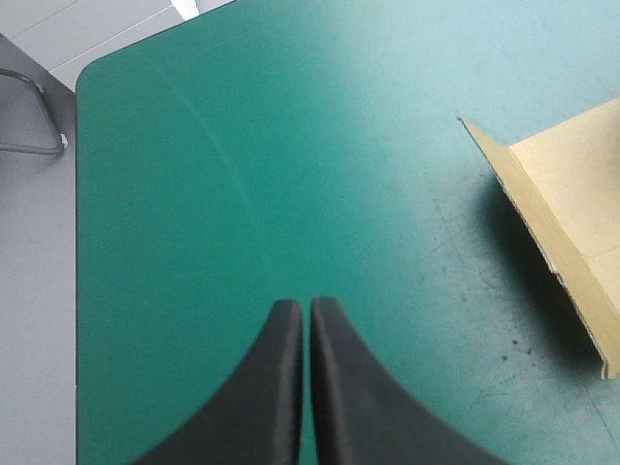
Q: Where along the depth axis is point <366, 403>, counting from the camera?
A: 0.076 m
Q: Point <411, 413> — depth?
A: 0.074 m
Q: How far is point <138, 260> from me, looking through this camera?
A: 0.502 m
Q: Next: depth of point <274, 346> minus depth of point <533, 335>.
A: -0.280 m
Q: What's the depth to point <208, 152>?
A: 0.520 m
